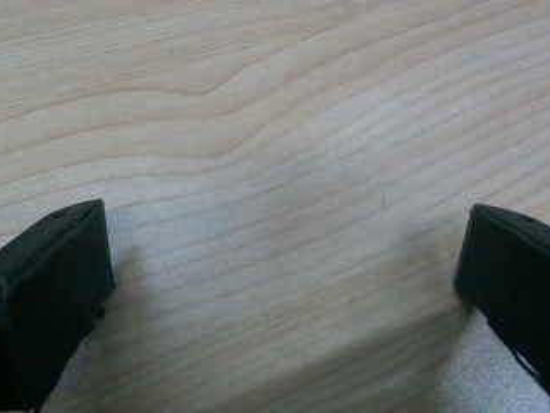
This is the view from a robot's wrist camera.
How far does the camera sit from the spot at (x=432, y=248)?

Around 13.4 centimetres.

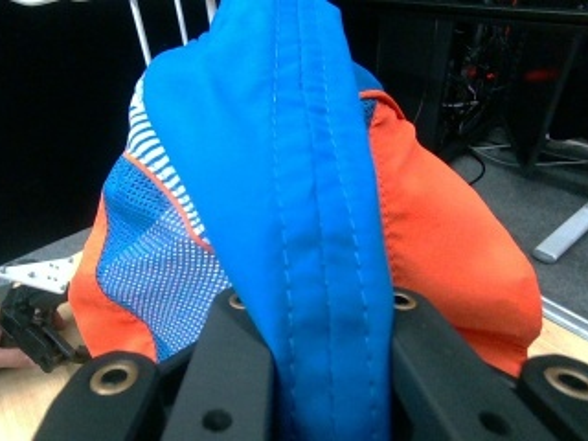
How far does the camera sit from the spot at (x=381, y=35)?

Around 169.2 centimetres.

